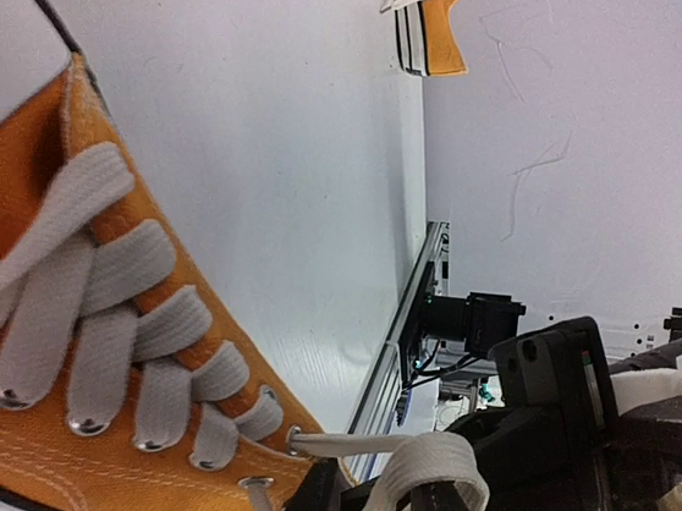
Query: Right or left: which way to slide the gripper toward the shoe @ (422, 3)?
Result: right
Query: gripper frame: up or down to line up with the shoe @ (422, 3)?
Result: up
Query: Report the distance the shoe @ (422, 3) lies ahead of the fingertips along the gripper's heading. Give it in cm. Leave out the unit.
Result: 39.6
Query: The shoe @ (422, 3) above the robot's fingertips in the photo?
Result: yes
